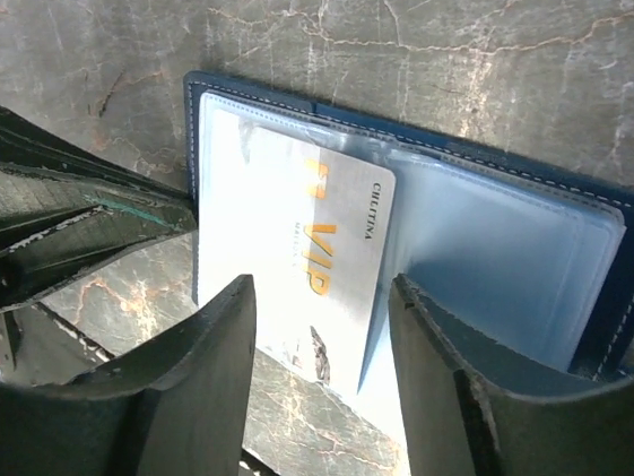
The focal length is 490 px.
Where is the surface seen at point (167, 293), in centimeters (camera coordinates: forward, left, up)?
(24.4, 7.4, -2.7)

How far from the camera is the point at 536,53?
0.113m

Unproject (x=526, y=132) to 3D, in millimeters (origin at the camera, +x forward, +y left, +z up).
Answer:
(120, -52, 26)

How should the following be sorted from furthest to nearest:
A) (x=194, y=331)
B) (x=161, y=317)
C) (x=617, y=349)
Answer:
(x=161, y=317) → (x=617, y=349) → (x=194, y=331)

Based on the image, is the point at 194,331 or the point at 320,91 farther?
the point at 320,91

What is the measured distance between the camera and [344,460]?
19.9cm

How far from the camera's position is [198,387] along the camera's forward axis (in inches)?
3.10

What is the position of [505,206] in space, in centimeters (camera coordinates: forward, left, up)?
(12.3, -4.8, 0.8)

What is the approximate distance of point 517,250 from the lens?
0.407 ft

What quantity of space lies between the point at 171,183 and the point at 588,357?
0.172m

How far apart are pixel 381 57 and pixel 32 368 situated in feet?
1.262

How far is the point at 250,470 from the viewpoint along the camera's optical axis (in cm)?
24.5

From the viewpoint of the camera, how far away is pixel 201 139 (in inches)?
7.13

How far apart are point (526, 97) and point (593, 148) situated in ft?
0.065

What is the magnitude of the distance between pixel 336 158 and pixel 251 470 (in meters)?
0.174

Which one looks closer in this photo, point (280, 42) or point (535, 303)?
point (535, 303)

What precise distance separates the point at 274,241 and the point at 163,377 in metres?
0.100

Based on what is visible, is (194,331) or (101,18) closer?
(194,331)

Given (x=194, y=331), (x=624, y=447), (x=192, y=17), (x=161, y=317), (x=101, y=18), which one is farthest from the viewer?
(x=161, y=317)

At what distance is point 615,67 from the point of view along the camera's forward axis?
4.10 inches

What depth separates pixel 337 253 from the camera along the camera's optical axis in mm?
158

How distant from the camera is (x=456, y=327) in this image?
3.95 inches

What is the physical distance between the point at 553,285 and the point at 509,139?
3.8 centimetres
